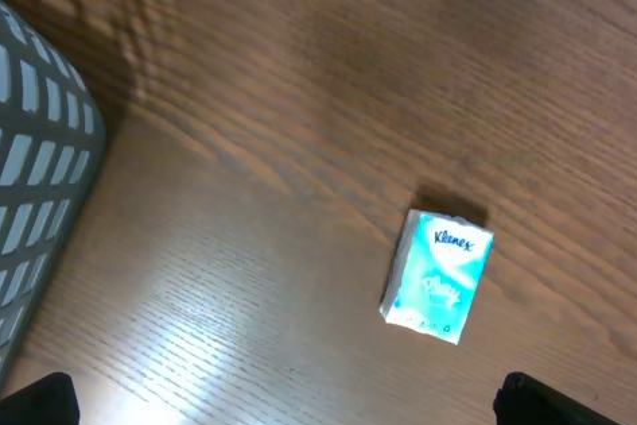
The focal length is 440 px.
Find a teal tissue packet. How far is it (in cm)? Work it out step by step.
Location: (445, 244)
Opposite edges: (418, 331), (453, 217)
Span in the image = √((453 − 418)² + (331 − 217)²) = 119 px
Physical span ≈ 7.5 cm
Distance = focal length × physical span ÷ span in the image = 440 × 7.5 ÷ 119 = 27.7 cm
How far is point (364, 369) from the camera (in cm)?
31.4
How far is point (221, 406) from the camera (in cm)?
32.1
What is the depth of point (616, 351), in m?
0.304
